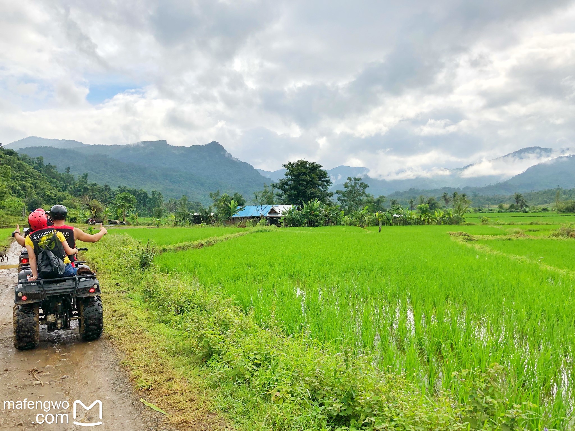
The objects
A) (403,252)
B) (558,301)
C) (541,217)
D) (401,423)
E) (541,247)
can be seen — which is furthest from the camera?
(541,217)

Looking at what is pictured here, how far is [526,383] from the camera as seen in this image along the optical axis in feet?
7.97

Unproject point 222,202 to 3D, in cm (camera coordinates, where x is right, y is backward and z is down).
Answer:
(-679, -3102, -140)

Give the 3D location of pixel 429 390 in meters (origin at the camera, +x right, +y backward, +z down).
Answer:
(1.20, -2.50, 1.48)

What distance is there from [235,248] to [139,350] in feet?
22.7

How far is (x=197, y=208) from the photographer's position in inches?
2490

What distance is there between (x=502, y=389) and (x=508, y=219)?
1374 inches

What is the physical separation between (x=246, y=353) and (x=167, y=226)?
1220 inches

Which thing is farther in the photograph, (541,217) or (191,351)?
(541,217)

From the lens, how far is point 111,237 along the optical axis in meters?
12.4

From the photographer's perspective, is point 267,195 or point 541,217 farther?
point 267,195

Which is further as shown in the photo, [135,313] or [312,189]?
[312,189]

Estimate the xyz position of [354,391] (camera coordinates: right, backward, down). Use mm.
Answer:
(476, -2104, 1255)

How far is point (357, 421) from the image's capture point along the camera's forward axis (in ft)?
6.63

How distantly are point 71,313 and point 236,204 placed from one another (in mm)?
25675

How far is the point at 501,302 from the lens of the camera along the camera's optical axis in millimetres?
4348

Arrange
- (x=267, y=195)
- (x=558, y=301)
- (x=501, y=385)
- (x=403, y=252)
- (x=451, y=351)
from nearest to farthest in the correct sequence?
(x=501, y=385) < (x=451, y=351) < (x=558, y=301) < (x=403, y=252) < (x=267, y=195)

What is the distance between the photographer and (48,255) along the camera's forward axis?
3.33 m

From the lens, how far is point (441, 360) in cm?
297

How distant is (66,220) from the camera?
94.3ft

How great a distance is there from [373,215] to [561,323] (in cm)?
2678

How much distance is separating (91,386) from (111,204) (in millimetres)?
49686

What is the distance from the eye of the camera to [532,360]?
2596 millimetres
